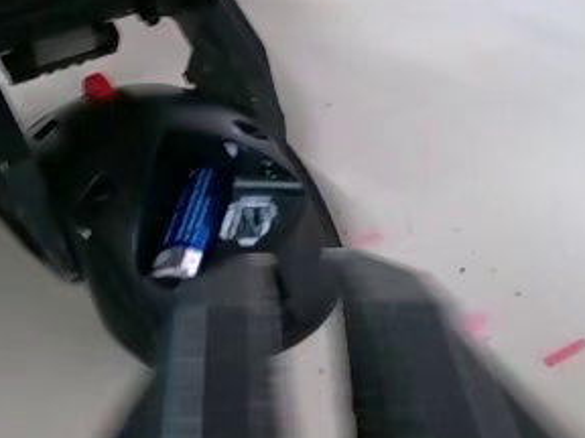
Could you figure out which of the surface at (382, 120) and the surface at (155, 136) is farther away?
The surface at (382, 120) lies farther out.
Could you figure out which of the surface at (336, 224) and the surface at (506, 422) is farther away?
The surface at (336, 224) lies farther out.
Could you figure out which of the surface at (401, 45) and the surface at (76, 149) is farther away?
The surface at (401, 45) lies farther out.
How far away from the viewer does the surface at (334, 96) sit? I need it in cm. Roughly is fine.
26 cm, roughly.
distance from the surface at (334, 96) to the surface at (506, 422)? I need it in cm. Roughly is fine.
Roughly 19 cm.
